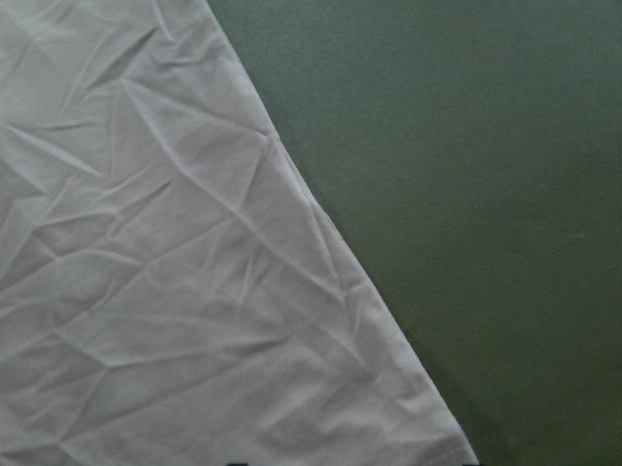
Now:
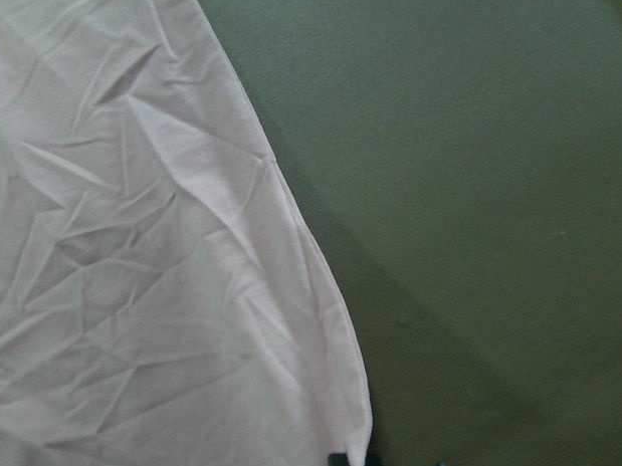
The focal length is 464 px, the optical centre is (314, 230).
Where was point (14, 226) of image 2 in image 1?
out of view
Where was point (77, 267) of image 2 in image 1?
[53, 257]
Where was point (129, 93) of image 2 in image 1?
[123, 77]
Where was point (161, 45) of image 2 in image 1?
[158, 28]
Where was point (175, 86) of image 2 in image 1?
[172, 69]
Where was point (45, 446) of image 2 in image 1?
[2, 455]
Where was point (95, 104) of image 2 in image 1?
[88, 88]
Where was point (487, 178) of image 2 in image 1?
[499, 175]
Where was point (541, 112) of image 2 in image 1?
[556, 110]
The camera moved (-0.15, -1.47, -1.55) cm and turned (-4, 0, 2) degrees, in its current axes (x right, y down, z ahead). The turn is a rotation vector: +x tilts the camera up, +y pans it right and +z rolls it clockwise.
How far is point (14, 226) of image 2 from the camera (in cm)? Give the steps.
In image 1: out of view, so can't triangulate
Estimated depth: about 20.8 cm
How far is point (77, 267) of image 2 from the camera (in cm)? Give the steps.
In image 1: (53, 257)
Lens distortion: small
Corrected for the turn = (53, 257) rotated by (4, 0, -2) degrees = (54, 234)
Shift in y = 234 - 267 = -33 px
Pixels from centre = 234 - 230 = 4 px
Depth = (focal length * move down - pixels from centre * move ahead) / shift = (464 * (-1.47) - 4 * (-1.55)) / (-33) = (-682.08 - (-6.2)) / (-33) = -675.88 / (-33) = 20.5 cm
